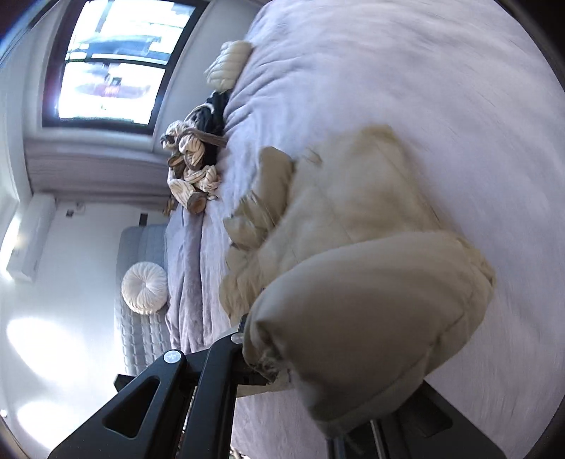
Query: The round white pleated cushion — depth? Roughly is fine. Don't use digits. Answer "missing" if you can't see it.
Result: One hundred eighteen centimetres.
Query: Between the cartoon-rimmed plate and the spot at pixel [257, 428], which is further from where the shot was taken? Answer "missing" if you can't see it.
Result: missing
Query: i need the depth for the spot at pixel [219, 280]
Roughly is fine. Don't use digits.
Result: Sixty-five centimetres.
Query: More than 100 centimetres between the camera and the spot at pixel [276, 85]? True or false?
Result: False.
